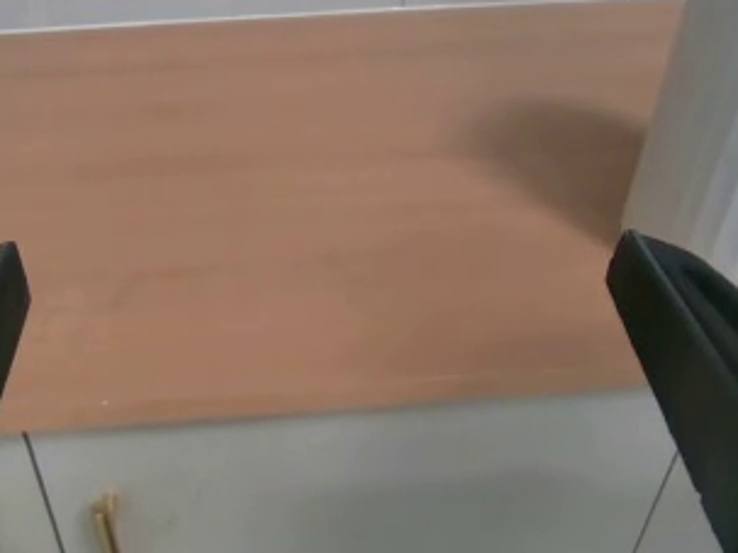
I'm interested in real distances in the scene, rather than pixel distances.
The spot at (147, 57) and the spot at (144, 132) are one hundred eighty-seven millimetres apart.
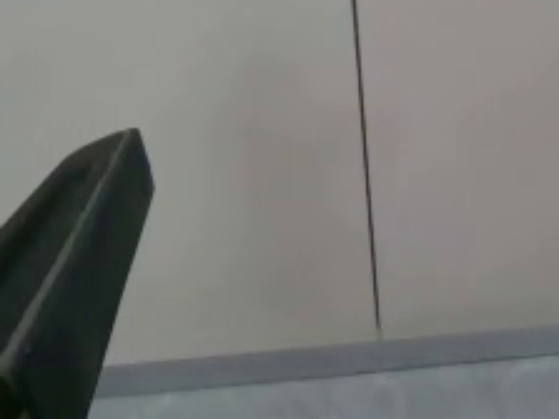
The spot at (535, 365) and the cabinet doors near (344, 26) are five hundred six millimetres apart.
